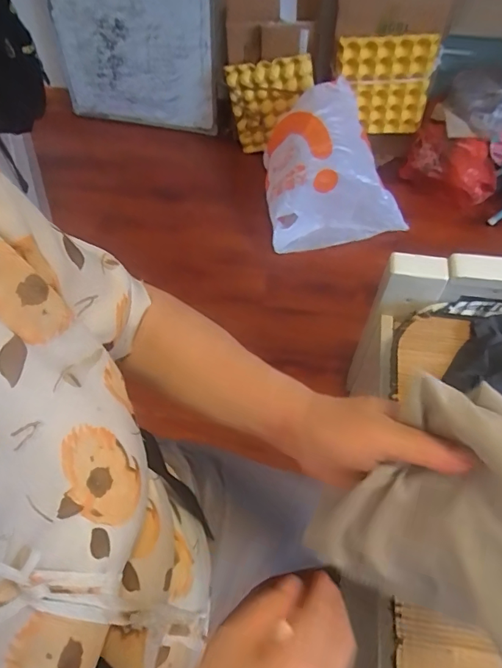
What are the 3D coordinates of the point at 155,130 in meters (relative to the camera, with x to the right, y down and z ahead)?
(-0.351, -0.747, 1.695)

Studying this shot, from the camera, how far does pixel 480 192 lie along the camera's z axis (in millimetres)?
1460

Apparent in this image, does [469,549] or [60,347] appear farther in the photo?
[60,347]

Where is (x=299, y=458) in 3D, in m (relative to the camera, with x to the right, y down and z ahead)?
(0.035, 0.089, 0.327)

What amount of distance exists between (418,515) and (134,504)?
0.614 ft

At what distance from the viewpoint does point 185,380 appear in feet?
1.292

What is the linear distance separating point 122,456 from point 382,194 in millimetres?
1348

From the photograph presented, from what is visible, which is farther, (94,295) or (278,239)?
(278,239)

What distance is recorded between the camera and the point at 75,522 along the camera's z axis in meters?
0.278

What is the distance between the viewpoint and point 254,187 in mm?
1596

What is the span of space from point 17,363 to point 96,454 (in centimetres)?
7.8

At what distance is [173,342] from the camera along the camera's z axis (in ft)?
1.325

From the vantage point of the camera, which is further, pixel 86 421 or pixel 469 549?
pixel 86 421

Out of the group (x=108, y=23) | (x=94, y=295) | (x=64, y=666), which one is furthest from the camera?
(x=108, y=23)

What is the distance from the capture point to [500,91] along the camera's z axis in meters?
1.486

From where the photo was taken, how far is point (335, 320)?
1318 millimetres

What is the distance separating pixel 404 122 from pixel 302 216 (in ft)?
1.674

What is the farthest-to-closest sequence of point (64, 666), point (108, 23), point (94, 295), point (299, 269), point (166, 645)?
point (108, 23), point (299, 269), point (166, 645), point (94, 295), point (64, 666)

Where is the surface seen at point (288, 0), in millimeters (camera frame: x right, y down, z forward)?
(125, -1102, 1545)

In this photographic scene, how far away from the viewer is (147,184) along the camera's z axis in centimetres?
161.9

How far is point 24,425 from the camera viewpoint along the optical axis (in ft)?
0.835

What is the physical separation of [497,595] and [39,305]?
31.7cm

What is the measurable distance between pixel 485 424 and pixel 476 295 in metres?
0.667
